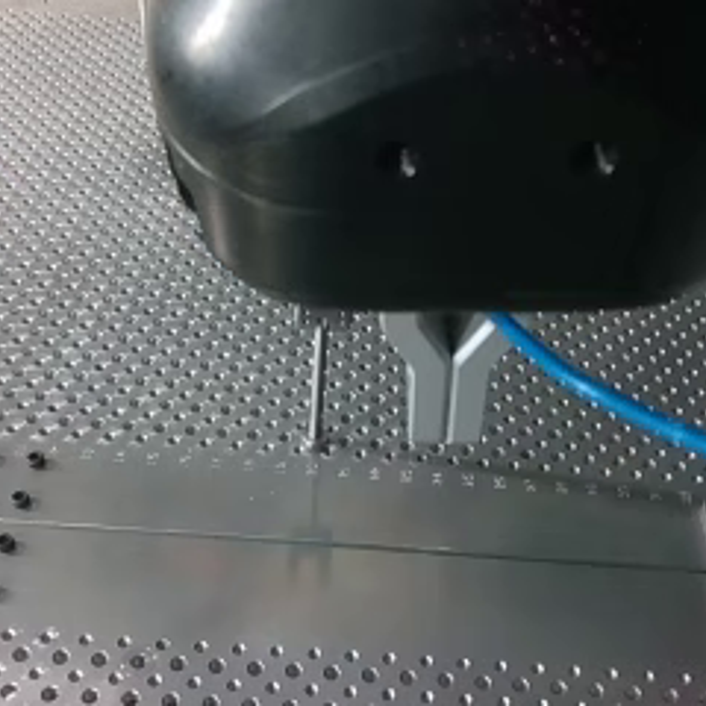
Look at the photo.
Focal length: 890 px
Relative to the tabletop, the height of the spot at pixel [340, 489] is 0.0 cm.
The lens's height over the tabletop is 44.2 cm.
